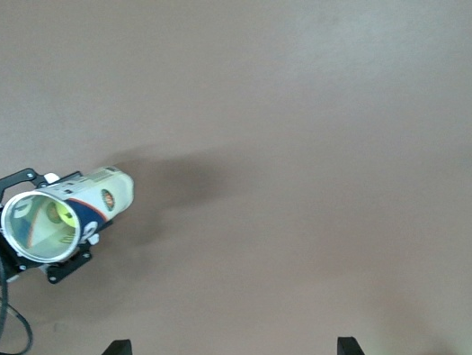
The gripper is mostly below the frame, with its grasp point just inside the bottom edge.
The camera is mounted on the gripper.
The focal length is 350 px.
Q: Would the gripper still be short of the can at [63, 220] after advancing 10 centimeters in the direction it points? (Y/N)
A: Y
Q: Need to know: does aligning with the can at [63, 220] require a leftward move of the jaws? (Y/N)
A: Y
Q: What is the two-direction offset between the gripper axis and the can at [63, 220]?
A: left 20.0 centimeters / up 3.2 centimeters
